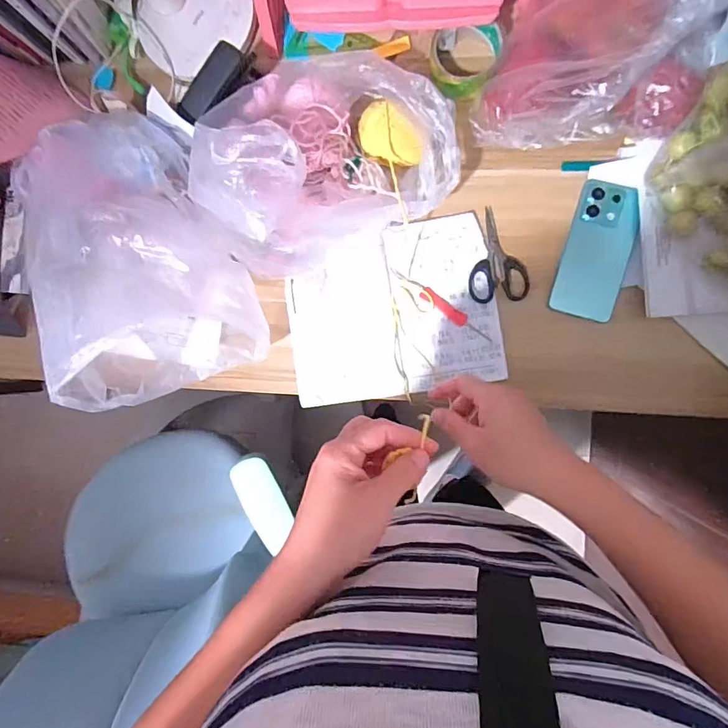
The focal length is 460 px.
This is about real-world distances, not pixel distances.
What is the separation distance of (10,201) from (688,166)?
2.598ft

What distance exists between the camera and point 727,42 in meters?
0.478

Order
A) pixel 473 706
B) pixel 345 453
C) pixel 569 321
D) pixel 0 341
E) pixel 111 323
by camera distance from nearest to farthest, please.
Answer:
pixel 473 706
pixel 345 453
pixel 111 323
pixel 569 321
pixel 0 341

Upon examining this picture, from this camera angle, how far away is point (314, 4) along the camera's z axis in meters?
0.547

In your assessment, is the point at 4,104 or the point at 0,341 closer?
the point at 4,104

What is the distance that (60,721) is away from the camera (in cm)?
64.4

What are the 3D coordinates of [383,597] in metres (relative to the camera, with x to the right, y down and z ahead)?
(0.012, 0.148, 0.292)

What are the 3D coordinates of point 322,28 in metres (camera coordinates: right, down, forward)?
(-0.051, -0.410, 0.565)

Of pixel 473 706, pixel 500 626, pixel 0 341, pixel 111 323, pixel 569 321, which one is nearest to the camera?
pixel 473 706

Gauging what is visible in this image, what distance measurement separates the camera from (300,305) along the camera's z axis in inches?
23.53

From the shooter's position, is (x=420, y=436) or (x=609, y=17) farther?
(x=609, y=17)

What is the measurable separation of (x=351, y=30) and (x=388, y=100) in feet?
0.498

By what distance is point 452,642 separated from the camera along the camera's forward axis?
22.9cm

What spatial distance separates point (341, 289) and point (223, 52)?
310 millimetres

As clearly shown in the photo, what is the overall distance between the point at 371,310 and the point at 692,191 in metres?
0.375

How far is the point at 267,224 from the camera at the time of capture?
1.443ft

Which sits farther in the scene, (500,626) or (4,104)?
(4,104)

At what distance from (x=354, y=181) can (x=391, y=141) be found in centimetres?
5.9

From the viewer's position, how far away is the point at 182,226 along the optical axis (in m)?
0.473

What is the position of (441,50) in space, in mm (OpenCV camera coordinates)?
(96, -389, 573)

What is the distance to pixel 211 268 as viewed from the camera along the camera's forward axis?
0.486m

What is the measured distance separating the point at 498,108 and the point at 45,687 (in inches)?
38.62

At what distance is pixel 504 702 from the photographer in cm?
19.4
